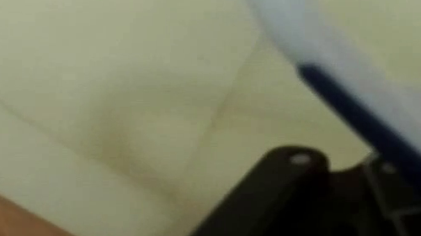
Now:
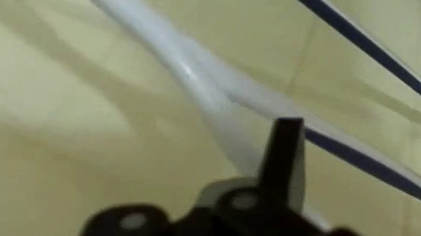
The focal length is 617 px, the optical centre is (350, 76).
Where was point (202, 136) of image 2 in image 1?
out of view
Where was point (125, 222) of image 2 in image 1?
on the gripper
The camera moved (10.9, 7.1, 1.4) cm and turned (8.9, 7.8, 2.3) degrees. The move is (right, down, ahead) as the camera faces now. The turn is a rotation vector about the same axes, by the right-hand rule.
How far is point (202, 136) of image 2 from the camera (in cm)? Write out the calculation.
Same point in image 1: out of view, so can't triangulate
Estimated depth ≈ 28.0 cm
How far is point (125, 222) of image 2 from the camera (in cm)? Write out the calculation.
Same point in image 1: it moves with the camera, so can't triangulate
Estimated depth ≈ 10.6 cm
